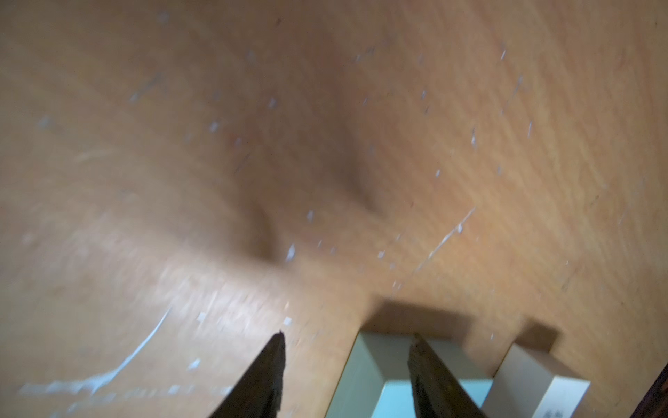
Vertical TCP aim correction toward the white box seen at (537, 388) (wrist cam) = Down
the white box seen at (537, 388) forward distance from tips along the tool axis = 5.1 centimeters
the white box seen at (537, 388) horizontal side vs hand = Right
